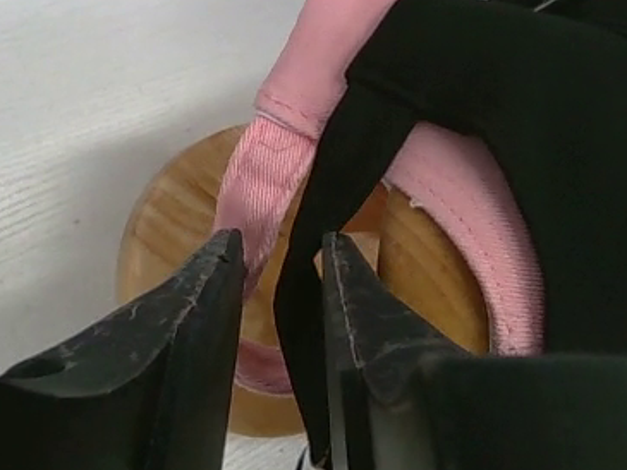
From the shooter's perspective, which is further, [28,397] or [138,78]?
[138,78]

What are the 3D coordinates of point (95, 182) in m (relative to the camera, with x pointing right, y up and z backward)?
(-0.103, 0.025, -0.317)

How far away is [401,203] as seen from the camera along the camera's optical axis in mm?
158

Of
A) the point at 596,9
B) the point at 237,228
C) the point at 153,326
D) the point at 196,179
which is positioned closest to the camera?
the point at 153,326

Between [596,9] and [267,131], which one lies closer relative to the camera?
[267,131]

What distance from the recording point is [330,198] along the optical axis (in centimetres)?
16.0

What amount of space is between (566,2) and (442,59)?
69mm

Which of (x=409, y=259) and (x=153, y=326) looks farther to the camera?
(x=409, y=259)

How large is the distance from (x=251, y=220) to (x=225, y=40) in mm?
215

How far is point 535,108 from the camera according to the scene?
0.154 metres

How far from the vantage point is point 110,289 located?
0.318m

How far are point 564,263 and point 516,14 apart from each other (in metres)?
0.062

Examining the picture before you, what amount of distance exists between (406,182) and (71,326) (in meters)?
0.208

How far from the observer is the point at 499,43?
0.520 ft

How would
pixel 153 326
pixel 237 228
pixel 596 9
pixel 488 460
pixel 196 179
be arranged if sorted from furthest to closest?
pixel 196 179
pixel 596 9
pixel 237 228
pixel 153 326
pixel 488 460

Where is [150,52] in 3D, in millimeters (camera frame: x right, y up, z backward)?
(-82, 92, -332)

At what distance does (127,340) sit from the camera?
88 millimetres

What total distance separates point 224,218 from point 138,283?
0.151 metres

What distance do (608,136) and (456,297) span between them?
5.1 cm

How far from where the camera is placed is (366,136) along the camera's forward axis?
0.159 m

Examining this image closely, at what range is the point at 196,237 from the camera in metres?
0.315

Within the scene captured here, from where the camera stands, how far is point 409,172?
157 millimetres

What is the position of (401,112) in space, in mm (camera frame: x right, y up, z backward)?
(21, 29, -158)
